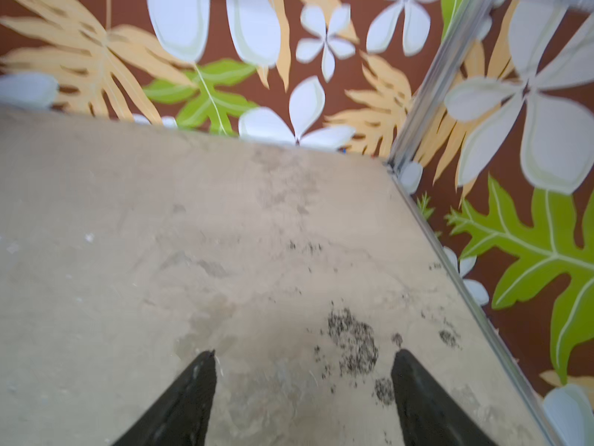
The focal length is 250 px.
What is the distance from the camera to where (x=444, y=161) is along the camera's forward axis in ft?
1.46

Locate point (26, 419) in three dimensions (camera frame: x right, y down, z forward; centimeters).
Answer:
(-16.9, 11.4, 16.0)

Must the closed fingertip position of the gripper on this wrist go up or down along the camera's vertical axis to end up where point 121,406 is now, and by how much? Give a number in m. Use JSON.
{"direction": "down", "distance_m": 0.066}

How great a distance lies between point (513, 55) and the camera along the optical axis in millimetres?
332

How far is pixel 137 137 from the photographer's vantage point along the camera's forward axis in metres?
0.38

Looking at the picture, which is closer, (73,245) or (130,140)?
(73,245)

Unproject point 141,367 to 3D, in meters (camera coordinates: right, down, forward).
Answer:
(-0.116, 0.101, 0.189)

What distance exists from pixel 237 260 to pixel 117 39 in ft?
1.20

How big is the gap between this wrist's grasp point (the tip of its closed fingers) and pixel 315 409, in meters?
0.13

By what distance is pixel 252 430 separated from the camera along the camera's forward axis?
178mm

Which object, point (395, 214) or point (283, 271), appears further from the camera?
point (395, 214)

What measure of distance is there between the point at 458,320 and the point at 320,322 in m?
0.16

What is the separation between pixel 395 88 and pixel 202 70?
34.1cm

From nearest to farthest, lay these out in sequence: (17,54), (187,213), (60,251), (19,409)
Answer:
(19,409) < (60,251) < (187,213) < (17,54)

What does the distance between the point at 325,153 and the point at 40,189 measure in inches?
15.72

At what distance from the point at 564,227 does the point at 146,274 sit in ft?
1.43

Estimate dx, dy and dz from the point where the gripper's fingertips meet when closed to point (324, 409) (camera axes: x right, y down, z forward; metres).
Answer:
(0.019, 0.085, 0.099)

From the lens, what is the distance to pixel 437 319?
272mm

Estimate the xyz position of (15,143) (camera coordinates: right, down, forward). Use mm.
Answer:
(-355, -93, 321)

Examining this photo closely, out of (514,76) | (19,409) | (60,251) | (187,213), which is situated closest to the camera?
(19,409)

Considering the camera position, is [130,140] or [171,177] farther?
[130,140]

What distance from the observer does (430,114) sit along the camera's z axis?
1.552ft

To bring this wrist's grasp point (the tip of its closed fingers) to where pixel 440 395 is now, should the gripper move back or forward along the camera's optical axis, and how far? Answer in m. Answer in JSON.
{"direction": "back", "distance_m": 0.026}

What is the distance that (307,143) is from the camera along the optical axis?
51.7cm

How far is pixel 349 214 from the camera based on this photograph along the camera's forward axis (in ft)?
1.19

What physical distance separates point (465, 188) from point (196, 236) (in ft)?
1.33

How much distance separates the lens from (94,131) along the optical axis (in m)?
0.37
